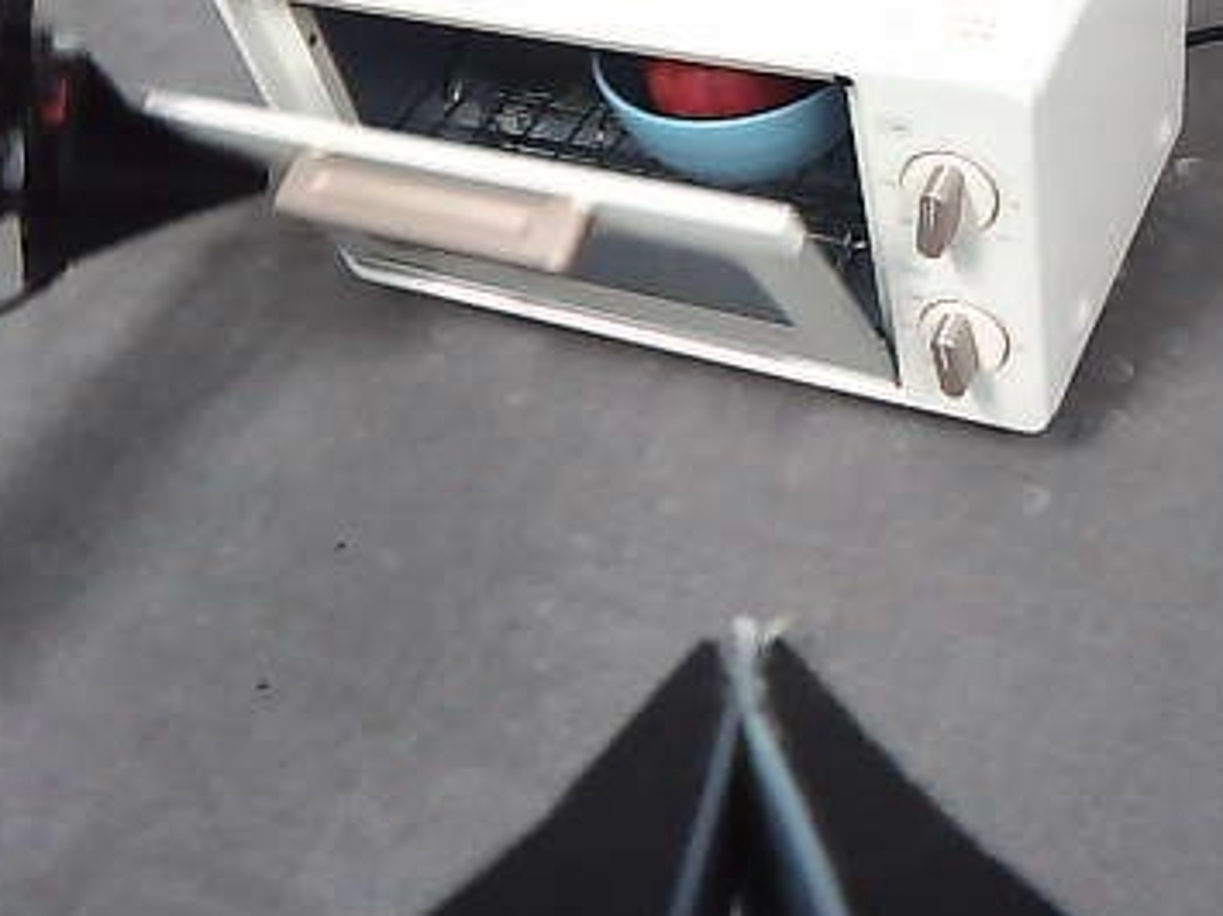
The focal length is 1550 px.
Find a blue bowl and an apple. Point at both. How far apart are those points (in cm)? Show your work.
Blue bowl: pixel (756, 149), depth ≈ 59.4 cm
Apple: pixel (687, 87), depth ≈ 60.1 cm
Offset in the image plane ≈ 3.7 cm
Depth offset = 60.1 - 59.4 = 0.7 cm
Straight-line distance = sqrt(offset in the image plane^2 + depth offset^2) = sqrt(3.7^2 + 0.7^2) = 3.8 cm
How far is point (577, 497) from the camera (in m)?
0.685
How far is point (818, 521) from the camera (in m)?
0.656
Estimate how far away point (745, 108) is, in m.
0.606
